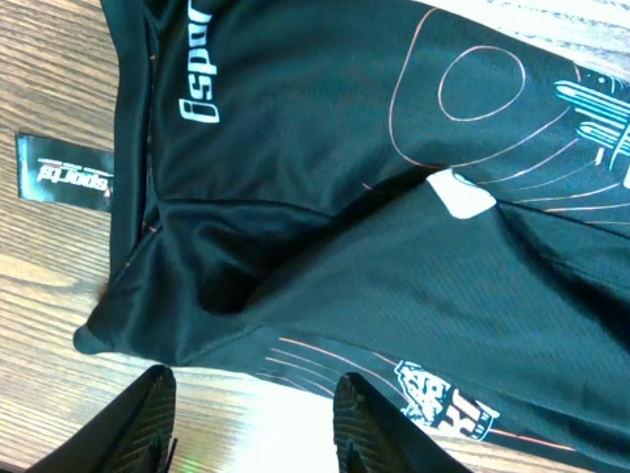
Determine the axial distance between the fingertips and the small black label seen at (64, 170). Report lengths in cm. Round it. 11 centimetres more.
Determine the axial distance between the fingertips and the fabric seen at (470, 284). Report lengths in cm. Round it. 8 centimetres more.
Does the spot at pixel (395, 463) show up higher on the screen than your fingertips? No.
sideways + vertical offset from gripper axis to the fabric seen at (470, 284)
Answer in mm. The sideways and vertical offset from the gripper's axis to the fabric seen at (470, 284) is 88 millimetres right and 22 millimetres down.
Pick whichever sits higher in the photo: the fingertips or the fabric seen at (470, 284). The fabric seen at (470, 284) is higher in the photo.
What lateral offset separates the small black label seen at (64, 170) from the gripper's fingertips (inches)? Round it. Approximately 3 inches left.
